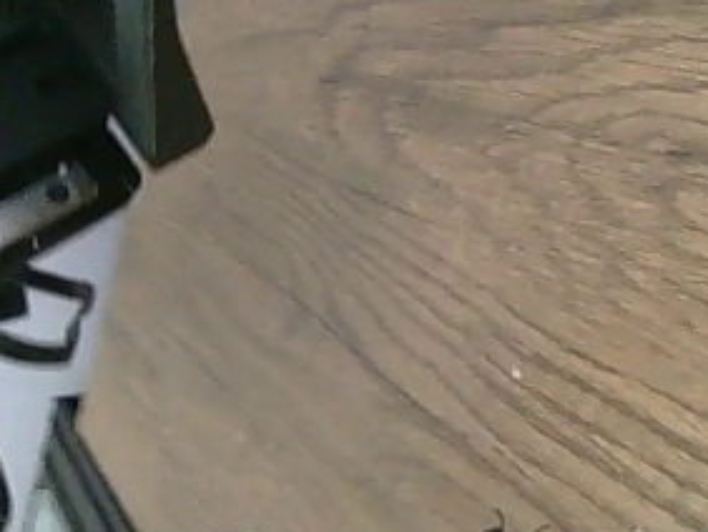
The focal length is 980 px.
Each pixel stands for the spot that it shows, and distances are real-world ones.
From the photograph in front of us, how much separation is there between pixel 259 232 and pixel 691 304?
0.260 metres

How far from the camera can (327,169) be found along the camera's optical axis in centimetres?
43.8

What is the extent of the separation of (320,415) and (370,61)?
0.154 m

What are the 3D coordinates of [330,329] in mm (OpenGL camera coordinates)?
(-10, -27, -425)

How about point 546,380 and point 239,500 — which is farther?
point 239,500

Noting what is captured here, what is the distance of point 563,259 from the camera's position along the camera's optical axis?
0.313m

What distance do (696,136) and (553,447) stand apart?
0.345 ft

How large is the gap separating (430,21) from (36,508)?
520 millimetres

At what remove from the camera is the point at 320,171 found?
1.459 ft

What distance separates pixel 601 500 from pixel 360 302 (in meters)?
0.146

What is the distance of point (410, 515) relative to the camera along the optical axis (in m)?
0.365

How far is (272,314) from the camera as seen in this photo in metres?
0.467

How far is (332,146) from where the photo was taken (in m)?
0.438

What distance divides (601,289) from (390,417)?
11.5 cm

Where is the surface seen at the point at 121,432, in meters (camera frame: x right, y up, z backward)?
(-0.145, -0.104, -0.614)

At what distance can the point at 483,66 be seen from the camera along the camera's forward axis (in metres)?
0.356

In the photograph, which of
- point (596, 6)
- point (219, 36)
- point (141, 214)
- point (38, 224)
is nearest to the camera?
point (38, 224)

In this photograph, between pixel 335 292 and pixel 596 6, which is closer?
pixel 596 6

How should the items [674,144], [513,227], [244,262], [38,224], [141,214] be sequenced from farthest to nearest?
[141,214]
[244,262]
[513,227]
[674,144]
[38,224]

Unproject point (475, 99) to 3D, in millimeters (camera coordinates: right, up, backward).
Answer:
(45, 61, -358)

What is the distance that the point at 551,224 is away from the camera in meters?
0.319

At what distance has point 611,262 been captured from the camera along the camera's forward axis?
0.296 meters

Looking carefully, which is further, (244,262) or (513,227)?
(244,262)
